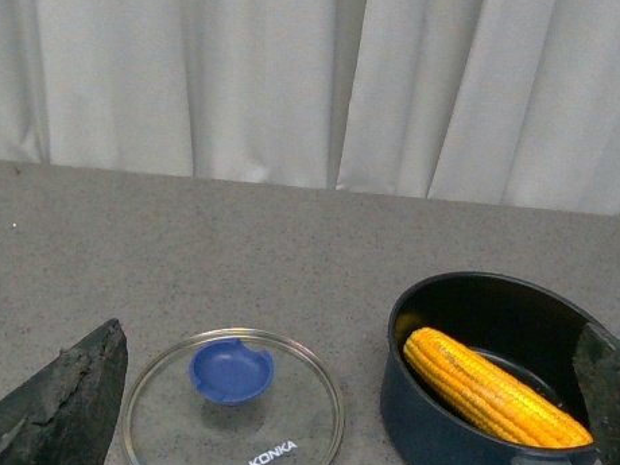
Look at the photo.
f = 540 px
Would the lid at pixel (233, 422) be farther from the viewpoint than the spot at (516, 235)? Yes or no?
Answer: no
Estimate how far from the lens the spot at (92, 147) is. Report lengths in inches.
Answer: 28.7 inches
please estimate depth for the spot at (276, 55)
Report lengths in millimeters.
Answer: 644 millimeters
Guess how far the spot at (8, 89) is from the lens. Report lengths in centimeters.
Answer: 69.7 centimeters
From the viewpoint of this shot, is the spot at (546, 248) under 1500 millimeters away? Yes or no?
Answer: yes
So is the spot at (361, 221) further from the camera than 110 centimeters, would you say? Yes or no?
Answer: no
